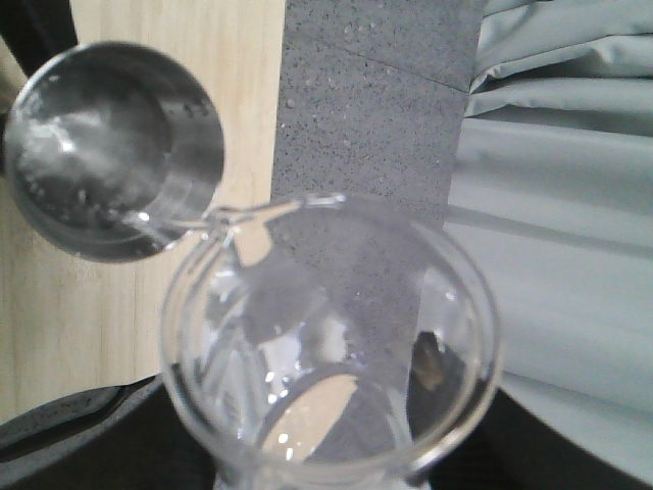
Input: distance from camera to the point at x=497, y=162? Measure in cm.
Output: 57.2 cm.
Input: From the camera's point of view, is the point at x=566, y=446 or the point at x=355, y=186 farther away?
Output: The point at x=355, y=186.
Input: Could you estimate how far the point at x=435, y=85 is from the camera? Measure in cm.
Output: 51.4 cm.
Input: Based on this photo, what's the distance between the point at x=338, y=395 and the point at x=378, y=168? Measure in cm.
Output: 36.5 cm.
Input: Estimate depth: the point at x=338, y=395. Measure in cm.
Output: 11.5 cm.
